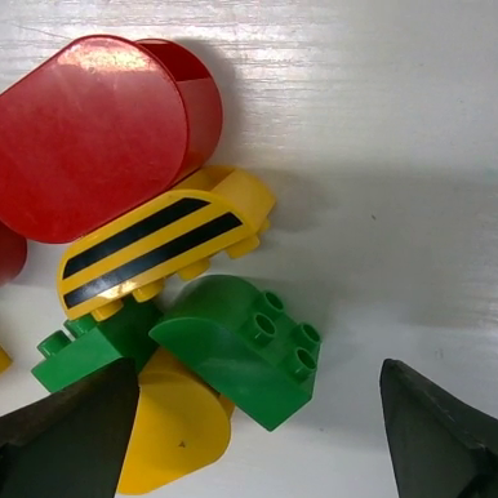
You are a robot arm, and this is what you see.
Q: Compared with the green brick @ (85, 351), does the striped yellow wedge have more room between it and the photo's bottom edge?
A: Yes
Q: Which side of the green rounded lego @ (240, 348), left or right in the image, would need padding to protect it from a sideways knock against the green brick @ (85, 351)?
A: Left
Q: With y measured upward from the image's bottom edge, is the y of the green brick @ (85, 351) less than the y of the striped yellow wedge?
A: Yes
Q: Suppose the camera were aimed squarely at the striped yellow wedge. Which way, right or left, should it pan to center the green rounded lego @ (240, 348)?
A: Right
